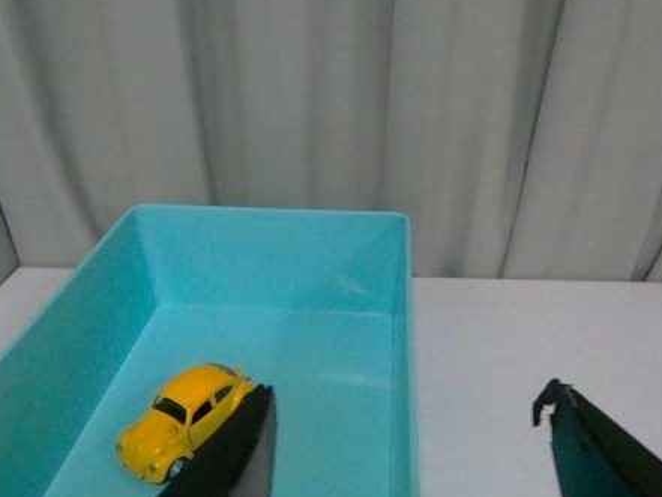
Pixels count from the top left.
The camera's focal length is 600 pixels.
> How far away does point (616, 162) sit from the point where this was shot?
51 cm.
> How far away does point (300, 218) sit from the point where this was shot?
50 cm.
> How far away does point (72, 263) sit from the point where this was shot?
62 cm.
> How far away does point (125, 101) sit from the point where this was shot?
51 cm.
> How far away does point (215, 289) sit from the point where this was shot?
55 cm.
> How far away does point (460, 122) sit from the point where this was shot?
51 cm.
